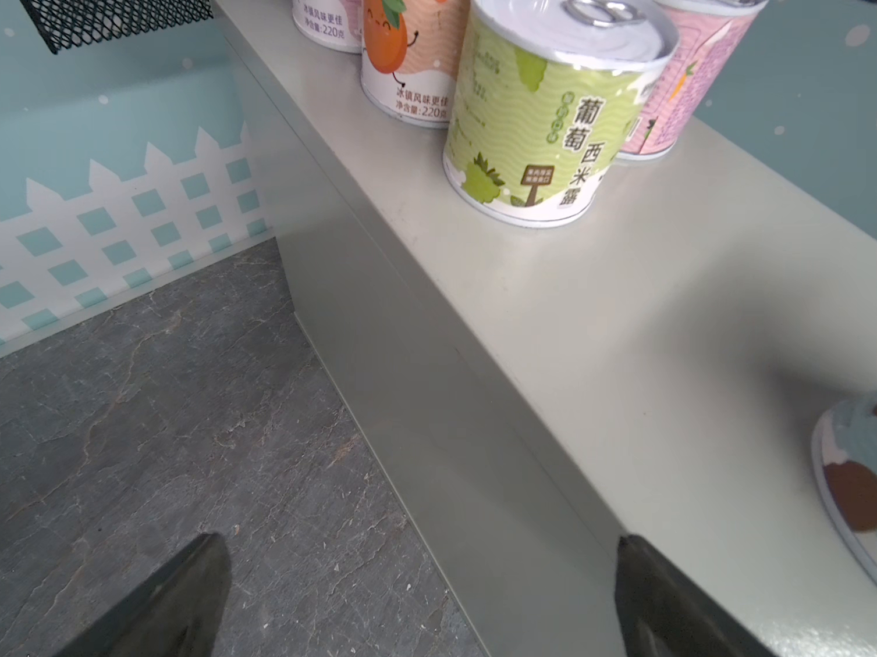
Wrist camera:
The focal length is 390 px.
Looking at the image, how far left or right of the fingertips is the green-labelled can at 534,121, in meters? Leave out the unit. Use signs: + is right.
+0.043
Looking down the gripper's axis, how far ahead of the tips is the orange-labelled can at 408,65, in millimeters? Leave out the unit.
150
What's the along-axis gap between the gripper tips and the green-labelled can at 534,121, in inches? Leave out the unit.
3.7
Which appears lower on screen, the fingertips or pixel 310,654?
pixel 310,654
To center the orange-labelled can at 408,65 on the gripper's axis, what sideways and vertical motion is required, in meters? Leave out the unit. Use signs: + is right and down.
-0.002, -0.111
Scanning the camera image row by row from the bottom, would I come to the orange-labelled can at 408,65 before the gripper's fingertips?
no
